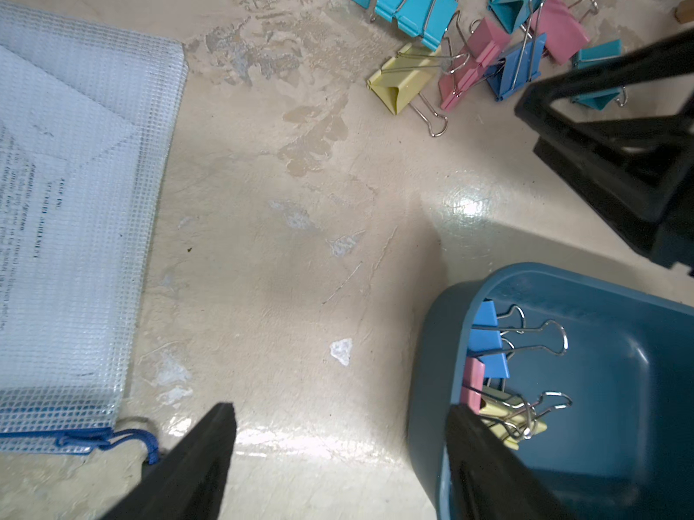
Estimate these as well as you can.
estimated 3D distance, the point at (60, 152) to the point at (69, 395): 13 centimetres
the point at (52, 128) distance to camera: 17 centimetres
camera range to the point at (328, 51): 22 centimetres
